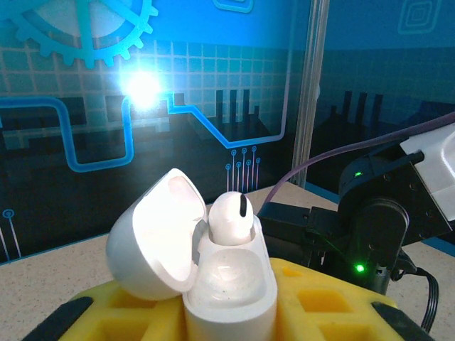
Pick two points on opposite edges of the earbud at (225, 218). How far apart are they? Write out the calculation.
Physical size: about 1.4 cm
Opposite edges: (208, 218), (253, 218)
Apparent size = 253 - 208 = 45 px
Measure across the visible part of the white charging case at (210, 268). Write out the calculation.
Physical size: about 3.8 cm
Opposite edges: (130, 207), (274, 317)
Apparent size = sqrt((274 - 130)^2 + (317 - 207)^2) = 181 px
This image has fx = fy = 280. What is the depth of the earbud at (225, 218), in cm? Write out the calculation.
Distance from the camera = focal length * physical size / apparent size = 280 * 1.4 / 45 = 8.7 cm
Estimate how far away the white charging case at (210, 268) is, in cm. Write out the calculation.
Distance from the camera = focal length * physical size / apparent size = 280 * 3.8 / 181 = 5.9 cm
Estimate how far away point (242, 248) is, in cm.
7.6
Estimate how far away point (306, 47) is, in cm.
80.6
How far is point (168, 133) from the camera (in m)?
0.650
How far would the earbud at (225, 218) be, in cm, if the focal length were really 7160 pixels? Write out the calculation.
Distance from the camera = focal length * physical size / apparent size = 7160 * 1.4 / 45 = 222.8 cm
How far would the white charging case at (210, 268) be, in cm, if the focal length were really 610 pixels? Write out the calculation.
Distance from the camera = focal length * physical size / apparent size = 610 * 3.8 / 181 = 12.8 cm
